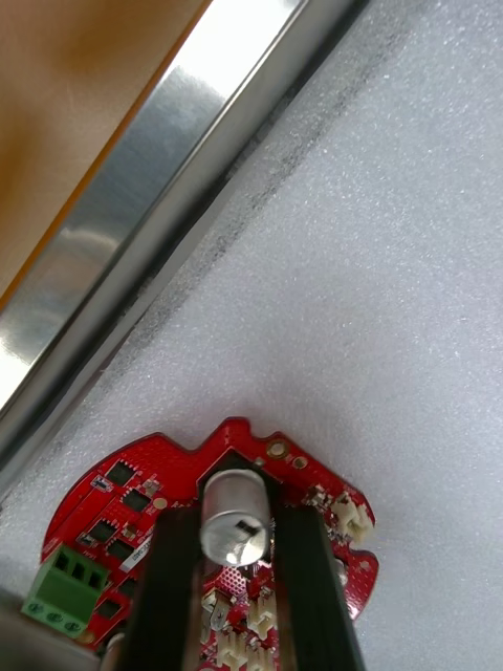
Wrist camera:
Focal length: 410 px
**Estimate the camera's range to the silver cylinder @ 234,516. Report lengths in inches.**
Roughly 4 in from the viewpoint.

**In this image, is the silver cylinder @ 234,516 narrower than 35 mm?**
yes

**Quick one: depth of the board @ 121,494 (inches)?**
The depth is 4 in.

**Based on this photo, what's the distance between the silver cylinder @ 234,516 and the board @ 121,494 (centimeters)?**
Straight line: 4 cm.

